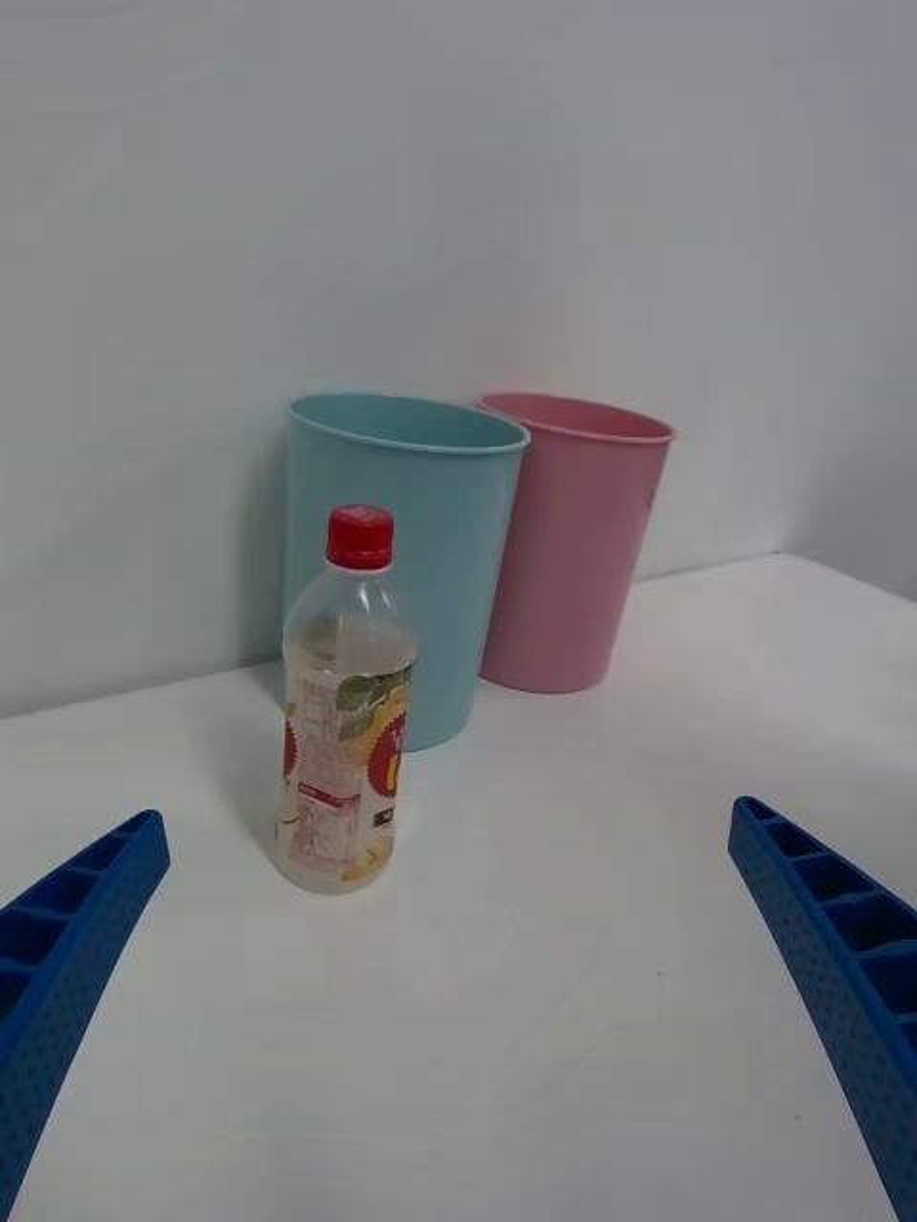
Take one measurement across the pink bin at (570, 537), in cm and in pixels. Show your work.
True span ~ 26.7 cm
Edge pixels: (575, 400), (575, 692)
Span in pixels = 692 - 400 = 292 px
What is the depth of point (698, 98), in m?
0.653
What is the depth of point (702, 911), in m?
0.422
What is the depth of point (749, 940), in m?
0.405
